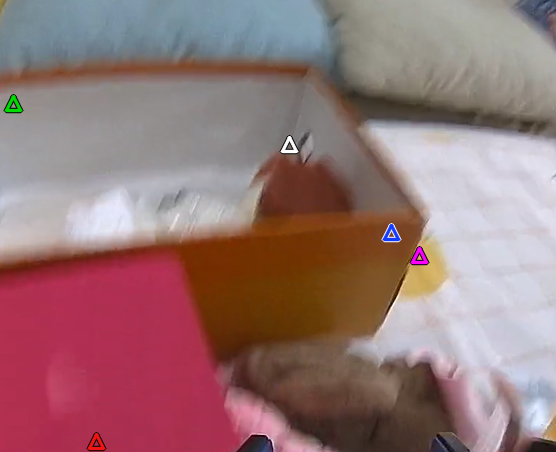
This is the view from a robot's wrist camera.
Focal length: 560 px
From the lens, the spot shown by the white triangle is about 510 mm away.
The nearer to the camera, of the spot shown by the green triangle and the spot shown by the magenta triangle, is the spot shown by the green triangle.
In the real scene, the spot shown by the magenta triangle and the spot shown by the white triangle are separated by 156 mm, point to point.
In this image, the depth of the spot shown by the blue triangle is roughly 316 mm.
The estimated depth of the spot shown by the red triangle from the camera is 184 mm.
